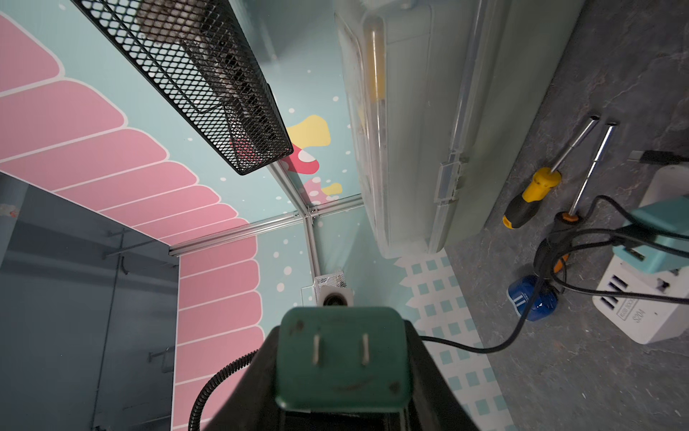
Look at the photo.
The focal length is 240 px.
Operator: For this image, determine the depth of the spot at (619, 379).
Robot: Approx. 11.2 inches.
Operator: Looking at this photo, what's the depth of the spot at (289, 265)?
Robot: Approx. 33.9 inches.
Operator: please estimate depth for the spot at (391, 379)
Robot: Approx. 2.7 inches.
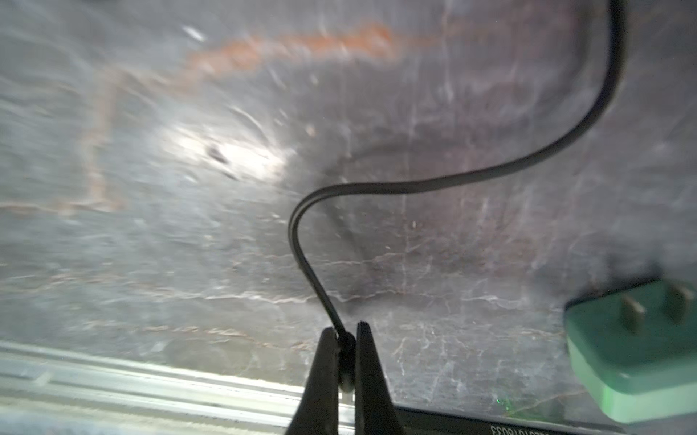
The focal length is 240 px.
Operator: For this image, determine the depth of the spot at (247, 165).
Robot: Approx. 3.1 inches.
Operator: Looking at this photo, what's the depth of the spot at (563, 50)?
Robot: Approx. 2.4 inches.
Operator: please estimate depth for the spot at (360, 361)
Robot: Approx. 2.9 inches.
